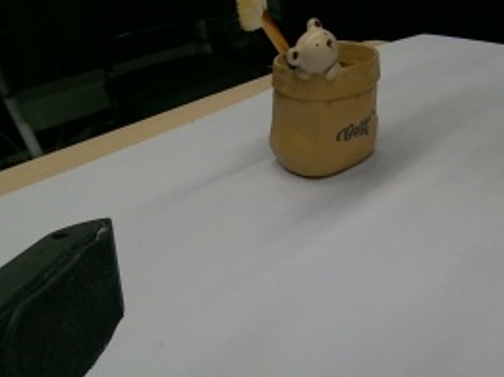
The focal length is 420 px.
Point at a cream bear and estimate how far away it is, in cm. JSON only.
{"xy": [313, 53], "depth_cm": 25.4}
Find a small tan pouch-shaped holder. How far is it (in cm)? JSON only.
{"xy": [325, 115], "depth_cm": 28.5}
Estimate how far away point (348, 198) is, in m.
0.293
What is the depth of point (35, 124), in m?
1.454
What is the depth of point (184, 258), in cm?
25.5
